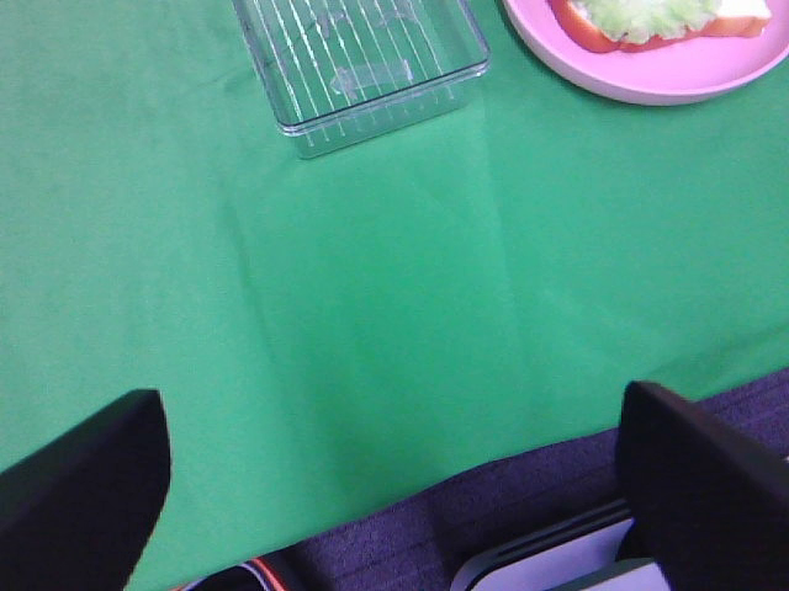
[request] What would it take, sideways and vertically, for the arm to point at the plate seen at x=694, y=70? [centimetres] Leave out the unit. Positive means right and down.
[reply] 20.5, -5.1
